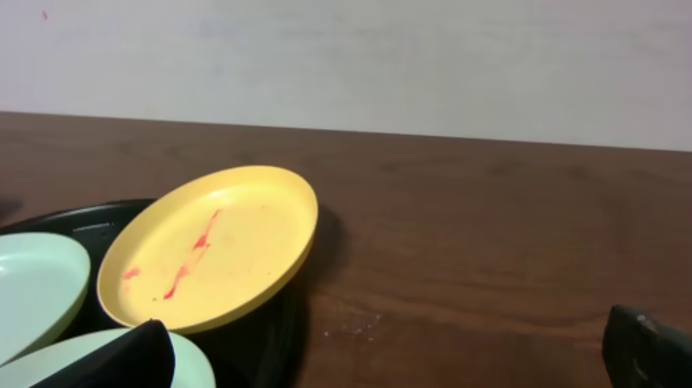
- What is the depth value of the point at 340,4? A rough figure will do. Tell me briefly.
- The depth is 55cm.
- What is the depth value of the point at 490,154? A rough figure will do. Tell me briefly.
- The depth is 55cm.
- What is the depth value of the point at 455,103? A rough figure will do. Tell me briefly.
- The depth is 57cm.
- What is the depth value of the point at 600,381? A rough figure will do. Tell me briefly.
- The depth is 27cm.
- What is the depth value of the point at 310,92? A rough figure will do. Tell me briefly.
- The depth is 63cm.
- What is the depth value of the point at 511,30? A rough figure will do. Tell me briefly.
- The depth is 51cm.
